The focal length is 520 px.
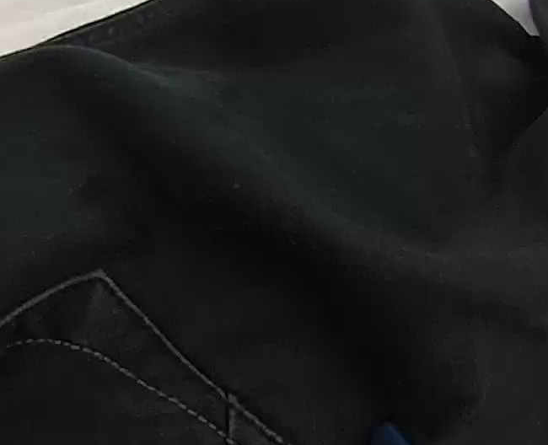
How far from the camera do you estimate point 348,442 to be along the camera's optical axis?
0.128 meters

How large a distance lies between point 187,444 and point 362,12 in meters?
0.161

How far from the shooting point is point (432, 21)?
0.633 feet

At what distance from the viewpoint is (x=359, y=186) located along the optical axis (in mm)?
158

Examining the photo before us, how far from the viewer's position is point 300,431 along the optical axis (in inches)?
4.98

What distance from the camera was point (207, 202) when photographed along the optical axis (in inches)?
5.57

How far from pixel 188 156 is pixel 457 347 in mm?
94

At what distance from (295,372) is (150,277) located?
0.046 metres

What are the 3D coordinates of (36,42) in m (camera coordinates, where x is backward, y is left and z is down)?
(-0.153, 0.076, -0.062)

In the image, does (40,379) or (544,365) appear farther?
(544,365)

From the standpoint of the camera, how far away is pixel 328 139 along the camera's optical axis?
164 millimetres

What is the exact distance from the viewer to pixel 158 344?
0.128 meters

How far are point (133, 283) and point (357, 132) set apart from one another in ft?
0.286

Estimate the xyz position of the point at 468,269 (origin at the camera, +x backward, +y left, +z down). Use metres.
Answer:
(-0.149, -0.060, 0.013)

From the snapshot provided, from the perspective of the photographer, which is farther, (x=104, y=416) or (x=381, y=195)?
(x=381, y=195)

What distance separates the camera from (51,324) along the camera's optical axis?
124 mm

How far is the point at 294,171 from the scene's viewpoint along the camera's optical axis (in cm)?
15.4

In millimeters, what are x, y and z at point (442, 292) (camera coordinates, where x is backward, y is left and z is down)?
(-142, -49, 19)

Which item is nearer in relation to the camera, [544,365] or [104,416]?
[104,416]

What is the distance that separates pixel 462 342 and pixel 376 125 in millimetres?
75
